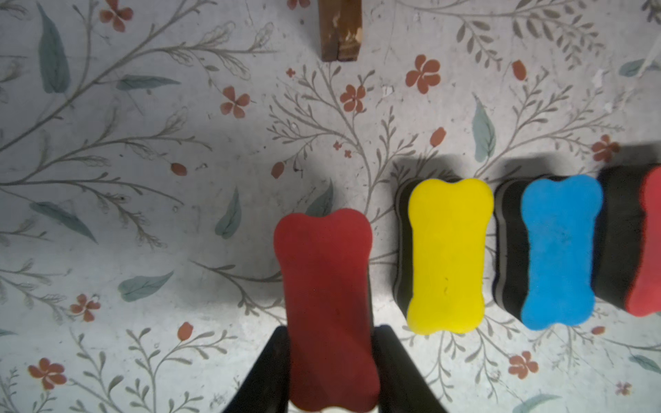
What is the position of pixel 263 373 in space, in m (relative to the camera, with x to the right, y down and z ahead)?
(-0.020, 0.046, 0.068)

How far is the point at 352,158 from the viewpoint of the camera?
0.116 meters

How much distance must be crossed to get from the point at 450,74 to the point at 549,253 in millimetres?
91

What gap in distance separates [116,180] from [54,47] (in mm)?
59

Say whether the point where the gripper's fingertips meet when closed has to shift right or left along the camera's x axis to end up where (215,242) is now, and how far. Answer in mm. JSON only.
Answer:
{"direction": "left", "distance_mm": 60}

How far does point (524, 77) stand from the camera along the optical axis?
0.112m

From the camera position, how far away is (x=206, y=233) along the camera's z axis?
0.120m

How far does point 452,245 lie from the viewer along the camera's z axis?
104mm

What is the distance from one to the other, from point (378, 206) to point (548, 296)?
8.9cm

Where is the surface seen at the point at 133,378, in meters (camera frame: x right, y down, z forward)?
(-0.112, 0.092, 0.132)

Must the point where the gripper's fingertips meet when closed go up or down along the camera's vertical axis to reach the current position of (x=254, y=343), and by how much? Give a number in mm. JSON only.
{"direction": "down", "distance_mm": 22}

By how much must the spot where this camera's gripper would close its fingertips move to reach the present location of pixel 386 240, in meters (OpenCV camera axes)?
(0.030, -0.033, 0.028)

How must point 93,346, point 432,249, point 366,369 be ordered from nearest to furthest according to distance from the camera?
point 366,369, point 432,249, point 93,346

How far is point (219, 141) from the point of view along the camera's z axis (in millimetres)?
113

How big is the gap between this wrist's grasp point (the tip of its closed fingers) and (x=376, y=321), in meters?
0.045

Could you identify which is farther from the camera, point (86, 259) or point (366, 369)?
point (86, 259)

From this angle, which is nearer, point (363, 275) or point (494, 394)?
point (363, 275)

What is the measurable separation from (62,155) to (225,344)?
121 millimetres

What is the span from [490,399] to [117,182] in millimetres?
239

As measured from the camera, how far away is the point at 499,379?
13.9 cm

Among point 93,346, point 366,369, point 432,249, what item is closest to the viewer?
point 366,369

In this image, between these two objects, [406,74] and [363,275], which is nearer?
[363,275]

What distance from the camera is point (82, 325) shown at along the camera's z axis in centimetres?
12.6

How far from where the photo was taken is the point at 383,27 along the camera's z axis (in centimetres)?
10.7

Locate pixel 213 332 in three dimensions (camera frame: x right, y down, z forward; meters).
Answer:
(-0.065, 0.066, 0.129)

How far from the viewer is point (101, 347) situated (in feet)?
0.421
